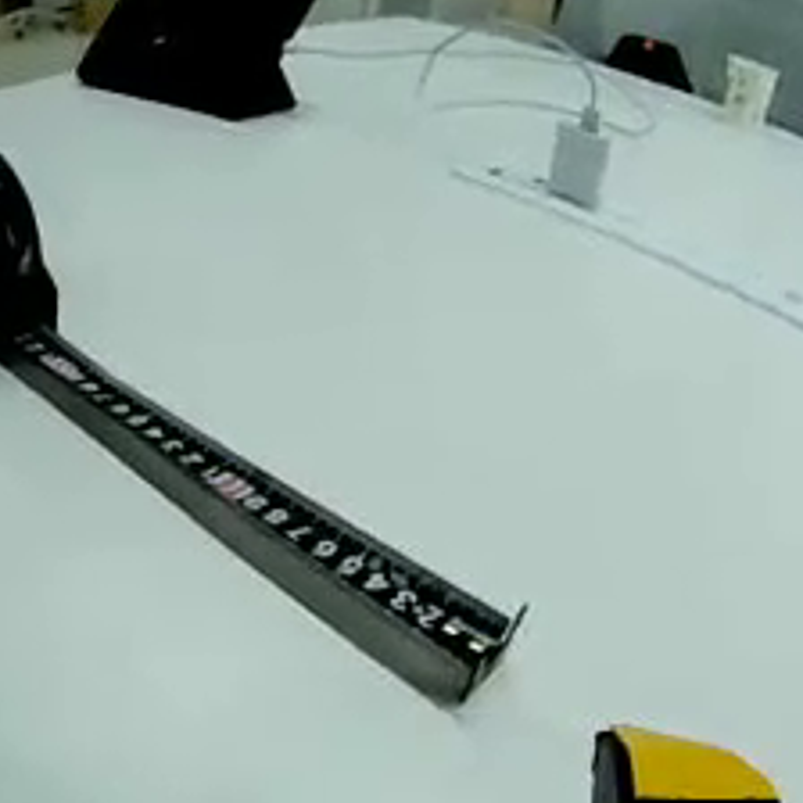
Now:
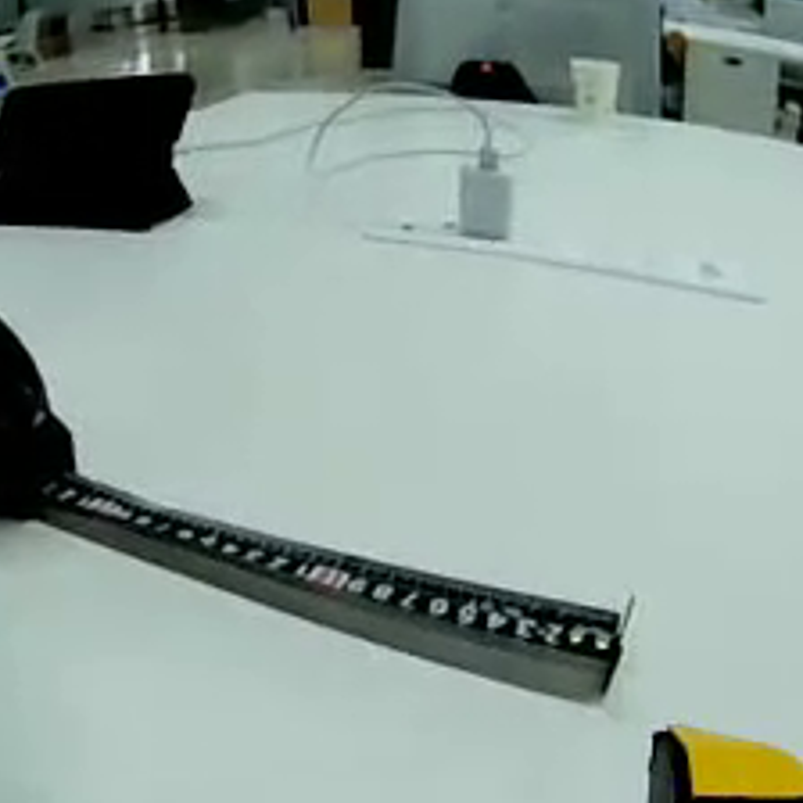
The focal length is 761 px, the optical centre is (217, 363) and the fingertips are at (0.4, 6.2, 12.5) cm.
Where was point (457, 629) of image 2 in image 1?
[333, 577]
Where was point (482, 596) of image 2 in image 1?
[373, 553]
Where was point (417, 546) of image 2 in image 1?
[345, 485]
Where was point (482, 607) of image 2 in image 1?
[368, 564]
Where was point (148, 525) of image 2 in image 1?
[93, 392]
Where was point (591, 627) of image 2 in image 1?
[473, 624]
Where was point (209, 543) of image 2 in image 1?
[139, 422]
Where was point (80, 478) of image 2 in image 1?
[55, 335]
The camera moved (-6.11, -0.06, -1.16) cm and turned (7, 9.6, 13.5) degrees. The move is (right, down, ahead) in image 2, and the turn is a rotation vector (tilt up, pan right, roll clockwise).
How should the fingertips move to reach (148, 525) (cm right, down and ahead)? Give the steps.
Match in image 1: (93, 392)
Lens distortion: small
Corrected for the turn = (93, 392) rotated by (-7, -9.6, -13.5) degrees = (-22, 534)
Parallax in x = -22 - 148 = -170 px
Pixels from centre = -22 - 217 = -239 px
Depth = (focal length · move right - pixels from centre · move ahead) / parallax = (761 · (-6.11) - (-239) · (-1.16)) / (-170) = (-4649.71 - 277.24) / (-170) = -4926.95 / (-170) = 29.0 cm
Right of the camera = (x - centre x) · depth / focal length = (148 - 217) · 29.0 / 761 = -2.6 cm
Down from the camera = (y - centre y) · depth / focal length = (525 - 363) · 29.0 / 761 = 6.2 cm
From the fingertips = (right, down, depth) - fingertips = (-2.6, 6.2, 29.0) - (0.4, 6.2, 12.5) = (-3.0, 0.0, 16.5) cm
If I closed now, would that point be between the fingertips? no
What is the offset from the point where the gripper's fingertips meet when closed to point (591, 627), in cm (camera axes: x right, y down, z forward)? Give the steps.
Match in image 1: (473, 624)
Lens distortion: too large to triangulate
Depth ≈ 20.9 cm
Right of the camera ≈ 11.8 cm
Down from the camera ≈ 8.3 cm
From the fingertips = (right, down, depth) - fingertips = (11.8, 8.3, 20.9) - (0.4, 6.2, 12.5) = (11.4, 2.1, 8.4) cm
If I closed now, would that point be between the fingertips? no
